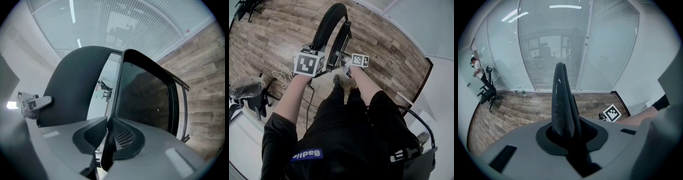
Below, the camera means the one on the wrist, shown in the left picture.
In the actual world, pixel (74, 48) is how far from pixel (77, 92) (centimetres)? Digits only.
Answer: 147.5
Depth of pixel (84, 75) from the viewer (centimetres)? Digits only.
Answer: 17.1
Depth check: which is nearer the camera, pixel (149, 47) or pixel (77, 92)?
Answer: pixel (77, 92)
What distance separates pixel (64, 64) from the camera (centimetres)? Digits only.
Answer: 17.0
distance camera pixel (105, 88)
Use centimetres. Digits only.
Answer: 237.6
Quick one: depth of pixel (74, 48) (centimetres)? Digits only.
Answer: 95.7
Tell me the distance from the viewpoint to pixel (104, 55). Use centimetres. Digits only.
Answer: 20.4
